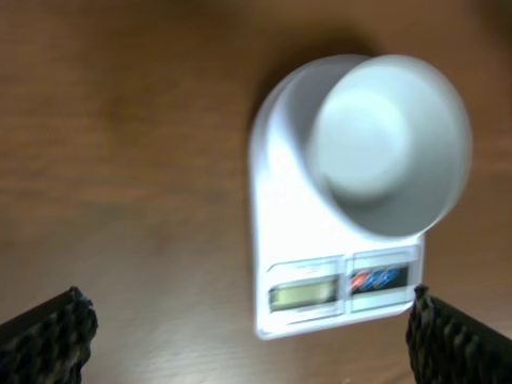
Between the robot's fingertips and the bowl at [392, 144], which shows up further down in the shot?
the robot's fingertips
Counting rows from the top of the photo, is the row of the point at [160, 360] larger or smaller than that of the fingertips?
larger
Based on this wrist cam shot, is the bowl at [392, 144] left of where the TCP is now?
nope
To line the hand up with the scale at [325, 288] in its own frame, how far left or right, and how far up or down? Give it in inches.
right: 2.4 in, then down: 5.1 in
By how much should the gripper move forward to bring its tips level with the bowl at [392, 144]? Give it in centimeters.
19.7 cm
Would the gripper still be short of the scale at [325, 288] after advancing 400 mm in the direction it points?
nope
